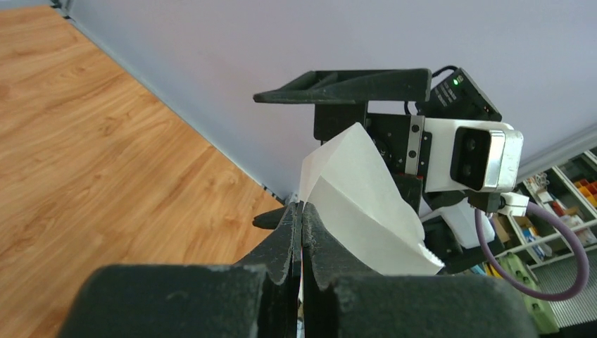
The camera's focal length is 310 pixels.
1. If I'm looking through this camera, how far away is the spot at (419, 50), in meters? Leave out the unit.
0.634
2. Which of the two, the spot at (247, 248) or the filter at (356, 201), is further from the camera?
spot at (247, 248)
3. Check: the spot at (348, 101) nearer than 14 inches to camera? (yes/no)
Yes.
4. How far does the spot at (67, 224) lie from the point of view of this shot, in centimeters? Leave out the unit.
45.8
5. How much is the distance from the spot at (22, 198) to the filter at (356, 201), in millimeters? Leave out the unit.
516
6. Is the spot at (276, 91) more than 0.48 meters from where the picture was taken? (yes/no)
No.
